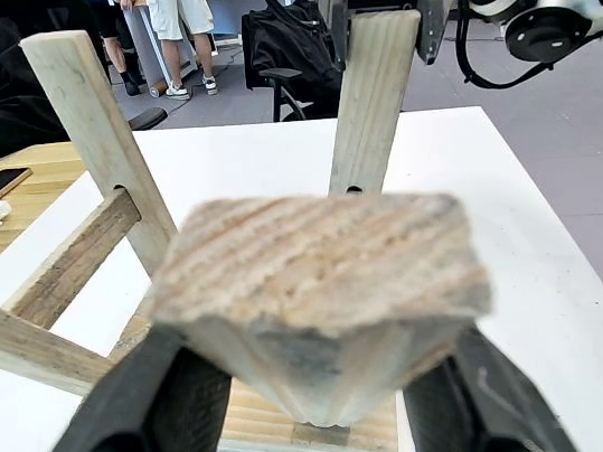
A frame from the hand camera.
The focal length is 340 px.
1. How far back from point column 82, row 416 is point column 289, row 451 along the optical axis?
How much farther point column 289, row 451 is than point column 82, row 416 from the camera: 15.0 centimeters.
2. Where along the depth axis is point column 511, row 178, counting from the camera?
The depth of point column 511, row 178 is 43.3 centimeters.
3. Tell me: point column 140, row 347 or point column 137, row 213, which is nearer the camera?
Comparing how far point column 140, row 347 and point column 137, row 213 are from the camera, the nearer is point column 140, row 347.
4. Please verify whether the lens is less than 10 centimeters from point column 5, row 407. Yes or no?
No
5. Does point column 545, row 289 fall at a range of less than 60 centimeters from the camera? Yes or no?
Yes
